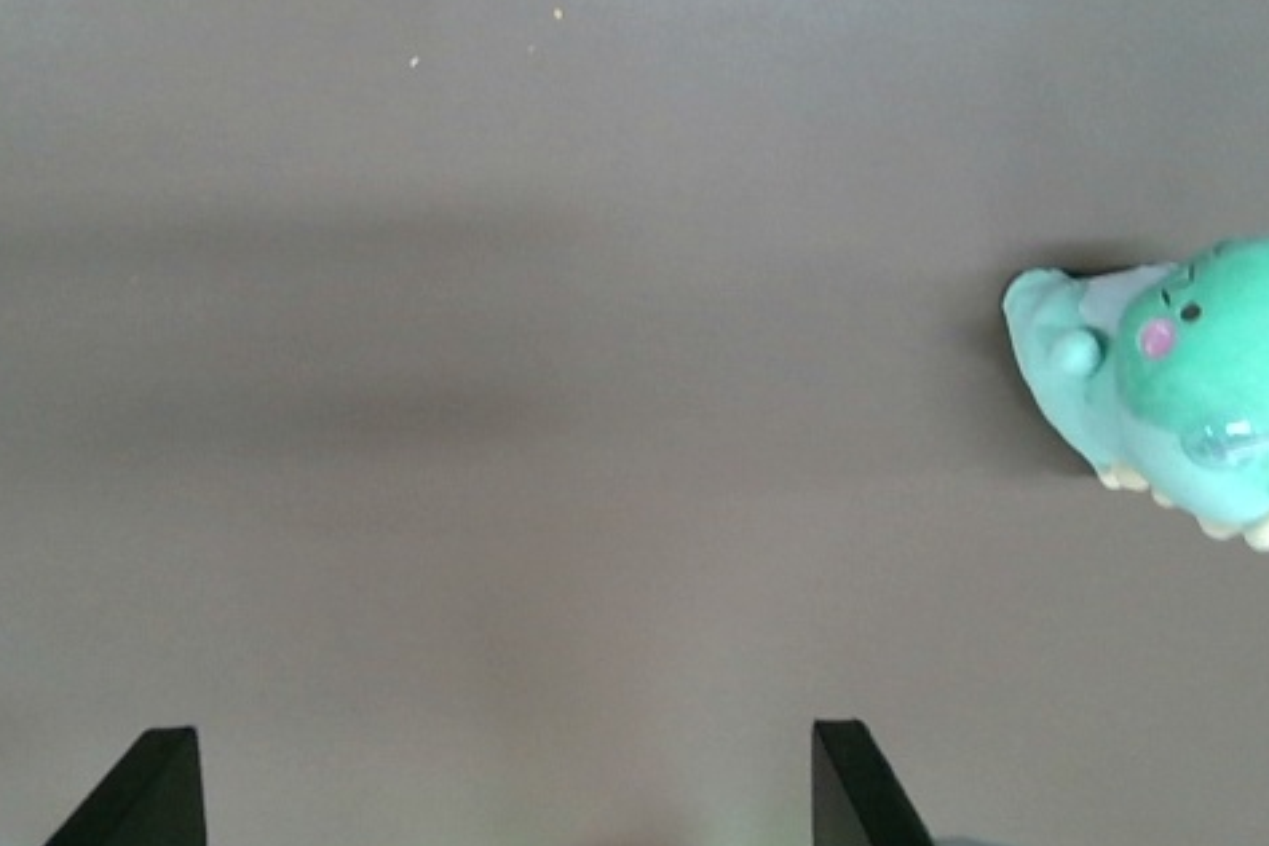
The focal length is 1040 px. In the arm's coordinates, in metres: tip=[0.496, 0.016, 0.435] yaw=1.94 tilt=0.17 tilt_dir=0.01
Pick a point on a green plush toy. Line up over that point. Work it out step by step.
Green plush toy: at (1222, 381)
Spot straight below the gripper: (596, 259)
Offset right in the image ≈ 0.263 m
Offset up in the image ≈ -0.022 m
Image right, in the arm's axes = (cos(yaw), sin(yaw)) = (cos(1.94), sin(1.94)) = (-0.361, 0.933)
Image up, in the arm's axes = (-sin(yaw), cos(yaw)) = (-0.933, -0.361)
Move = offset right × image right + offset up × image up = 0.263 × (-0.361, 0.933) + (-0.022) × (-0.933, -0.361) = (-0.074, 0.253) m
Goal = tip + move = (0.496, 0.016) + (-0.074, 0.253) = (0.422, 0.269) m
Distance to move = √((-0.074)² + 0.253²) = 0.264 m
Lined up before moving (within 0.02 m)? 0.264 ≥ 0.02, so no
